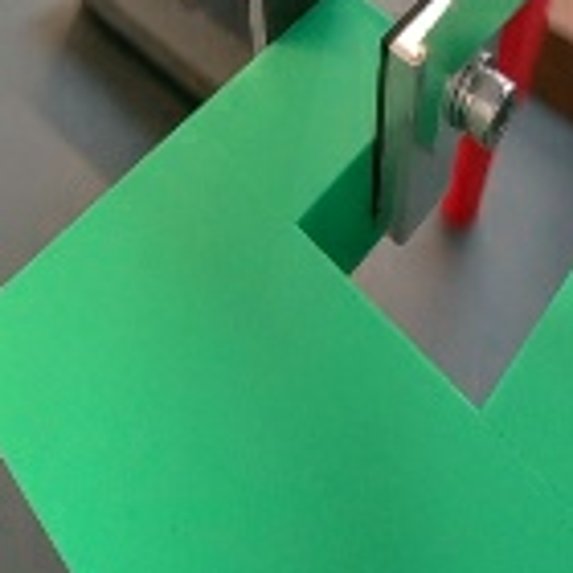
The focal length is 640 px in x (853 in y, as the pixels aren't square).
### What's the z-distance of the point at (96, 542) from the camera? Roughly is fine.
10 centimeters

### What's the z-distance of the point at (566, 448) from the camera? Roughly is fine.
10 centimeters

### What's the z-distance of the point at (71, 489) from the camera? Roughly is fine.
10 centimeters

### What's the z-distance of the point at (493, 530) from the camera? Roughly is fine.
10 centimeters

